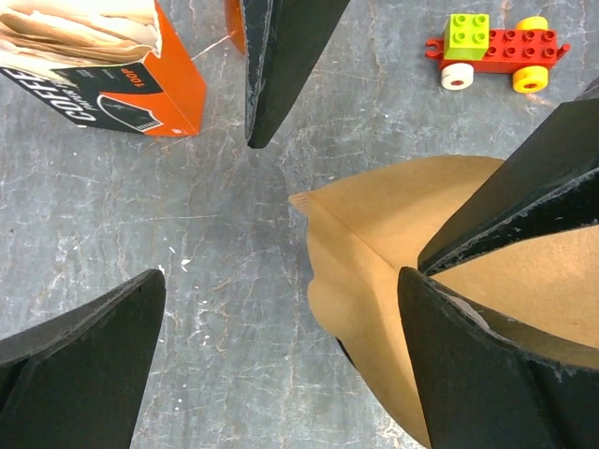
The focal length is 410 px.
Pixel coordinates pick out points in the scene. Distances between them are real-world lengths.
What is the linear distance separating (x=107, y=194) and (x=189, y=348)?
0.172 metres

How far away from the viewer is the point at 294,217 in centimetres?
37.8

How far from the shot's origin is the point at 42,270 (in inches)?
15.19

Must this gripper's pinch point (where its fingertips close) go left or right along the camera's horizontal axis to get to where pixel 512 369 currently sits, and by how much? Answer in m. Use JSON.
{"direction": "right", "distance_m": 0.047}

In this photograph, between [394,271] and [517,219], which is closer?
[517,219]

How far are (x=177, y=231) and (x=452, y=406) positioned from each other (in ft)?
1.064

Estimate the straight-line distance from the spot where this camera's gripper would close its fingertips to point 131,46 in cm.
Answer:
23.1

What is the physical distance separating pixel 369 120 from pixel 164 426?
13.33 inches

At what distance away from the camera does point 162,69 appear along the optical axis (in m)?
0.293

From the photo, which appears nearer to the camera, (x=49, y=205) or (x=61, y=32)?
(x=61, y=32)

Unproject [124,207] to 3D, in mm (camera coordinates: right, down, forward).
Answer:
(-172, -17, 391)

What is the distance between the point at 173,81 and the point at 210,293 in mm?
186

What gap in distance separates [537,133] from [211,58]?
36.9cm

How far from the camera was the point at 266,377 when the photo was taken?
0.356 metres

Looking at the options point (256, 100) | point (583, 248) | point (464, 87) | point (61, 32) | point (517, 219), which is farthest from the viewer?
point (464, 87)

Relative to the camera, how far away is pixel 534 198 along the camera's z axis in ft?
0.285

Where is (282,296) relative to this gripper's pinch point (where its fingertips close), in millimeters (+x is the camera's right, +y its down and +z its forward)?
(-8, 46, 218)

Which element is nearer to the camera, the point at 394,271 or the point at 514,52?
the point at 394,271

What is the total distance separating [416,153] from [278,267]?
16.5 cm

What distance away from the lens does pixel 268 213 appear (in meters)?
0.381

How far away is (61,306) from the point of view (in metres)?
0.379

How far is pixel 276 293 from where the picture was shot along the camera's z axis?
36.8 centimetres

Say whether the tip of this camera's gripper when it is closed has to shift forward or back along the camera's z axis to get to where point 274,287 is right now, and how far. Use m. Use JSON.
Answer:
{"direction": "forward", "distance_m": 0.220}

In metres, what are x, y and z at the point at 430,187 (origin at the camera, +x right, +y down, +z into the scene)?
(0.050, -0.014, 0.159)

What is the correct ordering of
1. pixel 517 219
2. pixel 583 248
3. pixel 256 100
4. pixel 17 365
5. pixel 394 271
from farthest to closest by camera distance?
pixel 394 271, pixel 583 248, pixel 256 100, pixel 517 219, pixel 17 365

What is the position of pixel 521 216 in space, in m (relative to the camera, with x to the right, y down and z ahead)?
(0.049, -0.002, 0.091)

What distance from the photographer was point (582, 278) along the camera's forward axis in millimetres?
136
